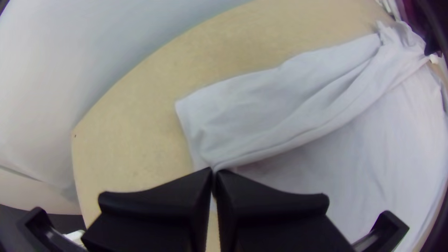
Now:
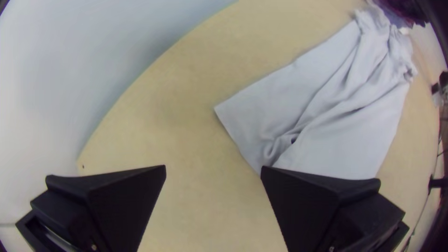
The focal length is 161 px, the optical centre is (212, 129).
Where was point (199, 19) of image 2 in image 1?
[205, 20]
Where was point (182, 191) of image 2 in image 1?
[132, 177]
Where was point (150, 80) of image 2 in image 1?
[141, 71]
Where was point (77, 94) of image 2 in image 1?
[81, 71]
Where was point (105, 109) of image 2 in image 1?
[104, 91]
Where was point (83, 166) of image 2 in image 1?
[75, 136]
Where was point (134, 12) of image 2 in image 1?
[136, 8]
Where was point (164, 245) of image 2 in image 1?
hidden
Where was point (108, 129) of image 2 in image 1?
[99, 108]
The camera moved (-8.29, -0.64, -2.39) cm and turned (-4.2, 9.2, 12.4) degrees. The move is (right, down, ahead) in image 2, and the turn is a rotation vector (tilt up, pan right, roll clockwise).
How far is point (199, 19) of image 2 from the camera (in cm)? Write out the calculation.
In image 1: (205, 20)
Lens distortion: too large to triangulate
Depth ≈ 28.0 cm
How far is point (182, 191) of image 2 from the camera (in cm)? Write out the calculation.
In image 1: (132, 177)
Lens distortion: too large to triangulate
Depth ≈ 20.3 cm
